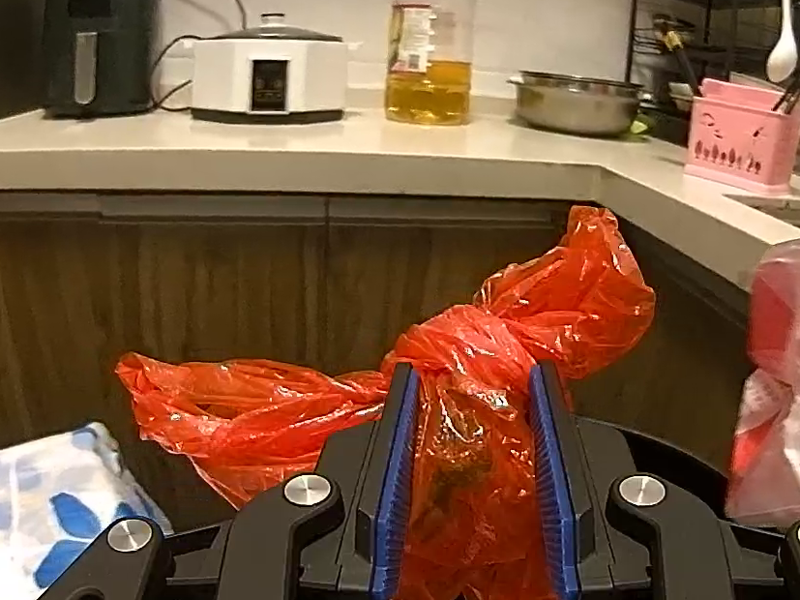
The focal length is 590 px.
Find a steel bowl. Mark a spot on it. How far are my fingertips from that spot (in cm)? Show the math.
Where the fingertips would meet: at (475, 389), depth ≈ 13.1 cm
Steel bowl: at (580, 101), depth ≈ 107.0 cm
Ahead = object depth - fingertip depth = 107.0 - 13.1 = 93.9 cm
Right of the fingertips ≈ 19.5 cm
Down from the fingertips ≈ -28.6 cm
Straight-line distance = √(ahead² + right² + down²) = √(93.9² + 19.5² + (-28.6)²) = 100.1 cm
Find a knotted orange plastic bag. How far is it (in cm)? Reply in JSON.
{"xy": [474, 443], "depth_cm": 11.4}
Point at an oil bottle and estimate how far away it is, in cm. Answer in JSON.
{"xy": [430, 35], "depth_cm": 98.8}
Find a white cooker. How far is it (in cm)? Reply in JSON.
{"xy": [271, 78], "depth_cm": 84.6}
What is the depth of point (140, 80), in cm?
90.0
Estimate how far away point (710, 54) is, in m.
1.07
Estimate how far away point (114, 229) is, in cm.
63.3
